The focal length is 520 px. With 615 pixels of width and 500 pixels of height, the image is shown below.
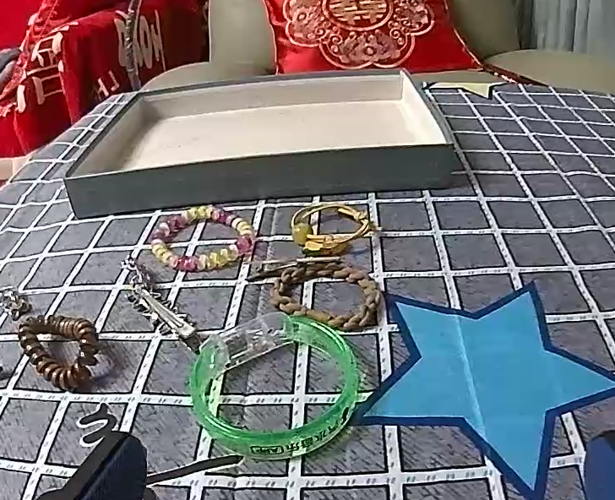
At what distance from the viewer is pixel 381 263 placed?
30.2 cm

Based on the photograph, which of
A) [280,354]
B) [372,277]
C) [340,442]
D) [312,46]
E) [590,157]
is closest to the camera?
[340,442]

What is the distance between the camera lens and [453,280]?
0.28 metres

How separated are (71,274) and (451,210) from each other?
0.852 ft

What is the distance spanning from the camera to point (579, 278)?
276mm

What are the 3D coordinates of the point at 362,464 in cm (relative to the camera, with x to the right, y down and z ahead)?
(2.1, 8.5, 19.2)

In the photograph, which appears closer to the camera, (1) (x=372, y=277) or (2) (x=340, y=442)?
(2) (x=340, y=442)

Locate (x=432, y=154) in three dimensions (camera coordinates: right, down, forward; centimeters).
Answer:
(8.7, -6.9, 35.6)

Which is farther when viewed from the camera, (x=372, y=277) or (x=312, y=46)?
(x=312, y=46)

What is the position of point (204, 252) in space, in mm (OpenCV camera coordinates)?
(-65, 1, 327)

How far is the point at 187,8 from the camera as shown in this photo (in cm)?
143.5

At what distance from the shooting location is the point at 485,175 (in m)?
0.39

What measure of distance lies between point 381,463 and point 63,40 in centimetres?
102.6

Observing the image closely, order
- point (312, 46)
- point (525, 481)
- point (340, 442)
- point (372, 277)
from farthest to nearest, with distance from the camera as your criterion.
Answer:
point (312, 46)
point (372, 277)
point (340, 442)
point (525, 481)

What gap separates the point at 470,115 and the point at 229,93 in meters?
0.25

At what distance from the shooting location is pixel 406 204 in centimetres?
35.6

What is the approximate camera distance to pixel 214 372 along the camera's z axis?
0.23 meters

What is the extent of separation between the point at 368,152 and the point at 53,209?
267mm

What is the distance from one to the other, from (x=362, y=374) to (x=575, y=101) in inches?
19.12

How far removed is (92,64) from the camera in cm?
95.3

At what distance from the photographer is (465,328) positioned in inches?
9.87

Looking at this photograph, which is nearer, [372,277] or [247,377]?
[247,377]

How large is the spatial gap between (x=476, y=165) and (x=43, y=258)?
34.1 cm
